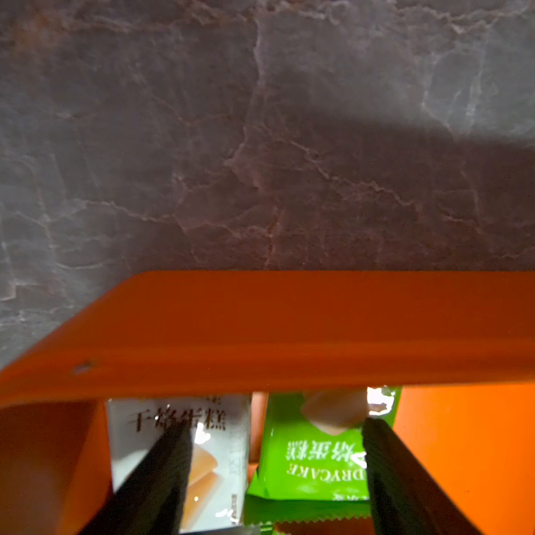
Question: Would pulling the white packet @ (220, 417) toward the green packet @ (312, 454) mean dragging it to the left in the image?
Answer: no

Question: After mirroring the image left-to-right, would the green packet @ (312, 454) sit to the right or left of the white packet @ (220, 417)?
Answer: left

